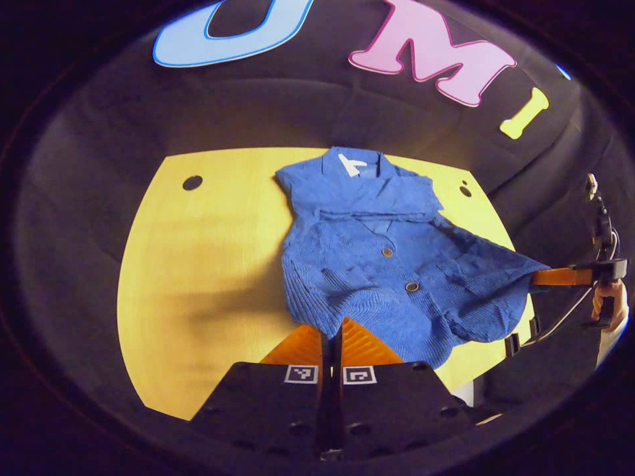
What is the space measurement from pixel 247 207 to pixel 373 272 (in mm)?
298

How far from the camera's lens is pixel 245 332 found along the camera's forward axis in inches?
11.66

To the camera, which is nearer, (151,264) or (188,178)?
(151,264)

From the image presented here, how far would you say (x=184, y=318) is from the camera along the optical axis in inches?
11.41

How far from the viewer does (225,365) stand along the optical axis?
0.851ft

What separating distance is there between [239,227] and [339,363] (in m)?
0.37

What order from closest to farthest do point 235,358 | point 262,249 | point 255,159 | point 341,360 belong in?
point 341,360, point 235,358, point 262,249, point 255,159

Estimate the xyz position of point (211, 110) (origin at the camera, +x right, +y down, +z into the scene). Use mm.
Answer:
(-241, -324, 347)

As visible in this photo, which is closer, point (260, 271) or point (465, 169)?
point (260, 271)

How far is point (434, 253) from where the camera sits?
414 millimetres

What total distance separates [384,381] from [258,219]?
0.39 meters

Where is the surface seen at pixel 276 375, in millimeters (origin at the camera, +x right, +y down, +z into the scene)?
(-18, 63, 69)

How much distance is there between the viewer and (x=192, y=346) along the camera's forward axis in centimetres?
26.7

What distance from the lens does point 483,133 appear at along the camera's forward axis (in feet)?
1.41

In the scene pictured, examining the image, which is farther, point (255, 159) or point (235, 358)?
point (255, 159)

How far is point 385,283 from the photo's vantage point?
14.29 inches

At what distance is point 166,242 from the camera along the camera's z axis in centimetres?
36.5

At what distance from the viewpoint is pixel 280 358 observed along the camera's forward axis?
89 mm

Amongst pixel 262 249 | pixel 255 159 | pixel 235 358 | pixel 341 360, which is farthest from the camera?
pixel 255 159

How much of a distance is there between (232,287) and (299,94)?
1.505 feet

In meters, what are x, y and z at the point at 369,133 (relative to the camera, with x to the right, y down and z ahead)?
(0.137, -0.327, 0.505)

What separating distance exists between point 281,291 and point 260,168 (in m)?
0.36

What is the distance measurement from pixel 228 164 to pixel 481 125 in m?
0.74
